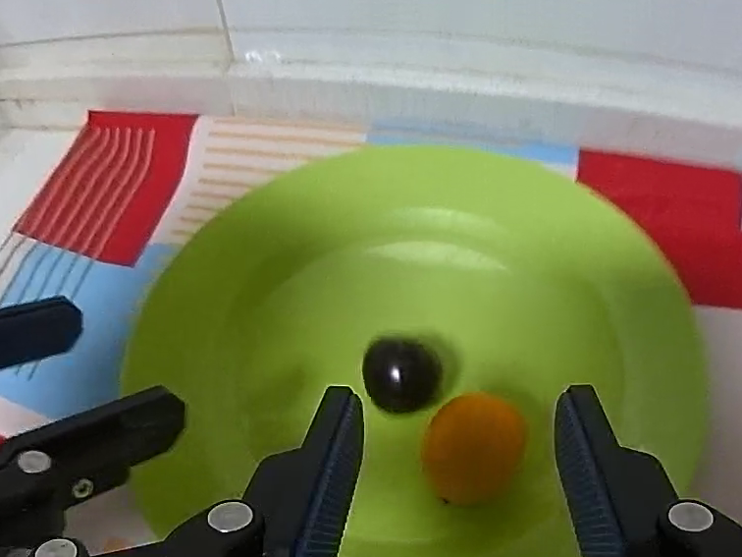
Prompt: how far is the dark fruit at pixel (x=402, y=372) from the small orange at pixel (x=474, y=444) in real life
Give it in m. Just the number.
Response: 0.038

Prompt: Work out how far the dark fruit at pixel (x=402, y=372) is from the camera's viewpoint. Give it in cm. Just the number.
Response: 20.1

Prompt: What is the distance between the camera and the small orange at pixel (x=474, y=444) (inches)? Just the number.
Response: 7.0

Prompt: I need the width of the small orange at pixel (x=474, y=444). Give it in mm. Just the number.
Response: 31

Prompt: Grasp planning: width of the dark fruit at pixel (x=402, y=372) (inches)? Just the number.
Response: 1.1

